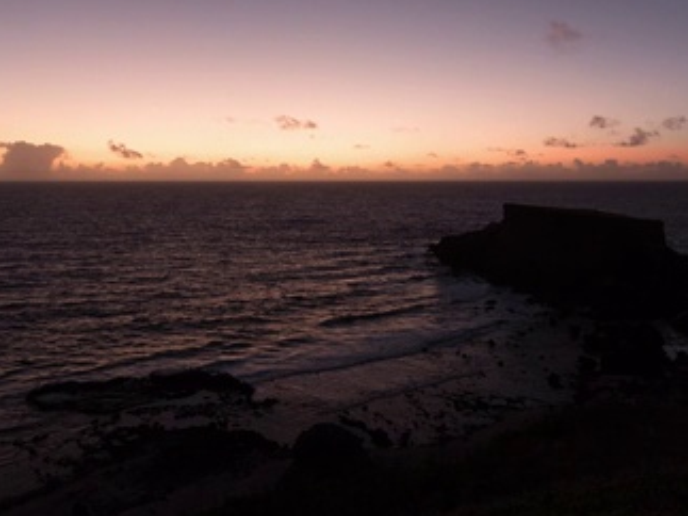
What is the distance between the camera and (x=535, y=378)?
4442cm

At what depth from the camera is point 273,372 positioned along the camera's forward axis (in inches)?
1732

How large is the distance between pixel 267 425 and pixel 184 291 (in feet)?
119

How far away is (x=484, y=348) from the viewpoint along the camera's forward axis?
167 ft

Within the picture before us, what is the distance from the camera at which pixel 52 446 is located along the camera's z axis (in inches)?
1199

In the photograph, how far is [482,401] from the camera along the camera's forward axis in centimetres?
3934

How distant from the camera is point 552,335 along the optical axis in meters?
55.5

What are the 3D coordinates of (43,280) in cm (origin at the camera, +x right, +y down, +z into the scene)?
(-3225, 245, 7196)

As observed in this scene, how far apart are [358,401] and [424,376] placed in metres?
6.71

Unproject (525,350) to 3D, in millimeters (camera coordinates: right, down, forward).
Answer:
(12608, 6567, 50850)

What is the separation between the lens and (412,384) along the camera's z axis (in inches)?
1657

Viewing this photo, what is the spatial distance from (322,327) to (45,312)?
23.5 meters

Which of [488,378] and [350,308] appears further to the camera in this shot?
[350,308]

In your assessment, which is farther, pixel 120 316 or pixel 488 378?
pixel 120 316

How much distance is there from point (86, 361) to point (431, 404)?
22.1m

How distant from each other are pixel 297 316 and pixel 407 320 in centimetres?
928

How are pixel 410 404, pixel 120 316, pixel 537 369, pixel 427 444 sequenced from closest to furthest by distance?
pixel 427 444 → pixel 410 404 → pixel 537 369 → pixel 120 316

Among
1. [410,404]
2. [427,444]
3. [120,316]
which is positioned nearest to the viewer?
[427,444]

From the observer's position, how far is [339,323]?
57.4m

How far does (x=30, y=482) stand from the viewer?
27.0 metres

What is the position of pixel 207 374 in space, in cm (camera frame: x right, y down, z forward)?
(-803, 685, 4034)

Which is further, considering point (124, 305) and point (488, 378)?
point (124, 305)

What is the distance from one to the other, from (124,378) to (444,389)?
18740mm
